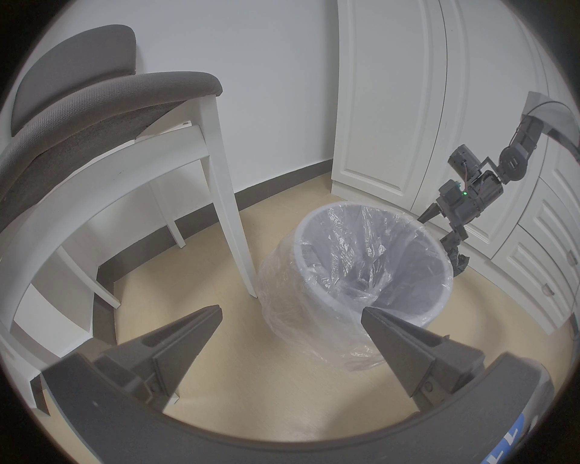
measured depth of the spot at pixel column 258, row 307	36.6 cm
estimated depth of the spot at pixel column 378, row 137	48.8 cm
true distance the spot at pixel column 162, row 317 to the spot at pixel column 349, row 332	47.2 cm
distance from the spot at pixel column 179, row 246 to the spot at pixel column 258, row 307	39.5 cm
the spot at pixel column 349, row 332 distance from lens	12.7 cm
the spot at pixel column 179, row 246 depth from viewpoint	51.8 cm
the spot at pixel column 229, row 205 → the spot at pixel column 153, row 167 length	11.6 cm
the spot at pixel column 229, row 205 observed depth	21.6 cm
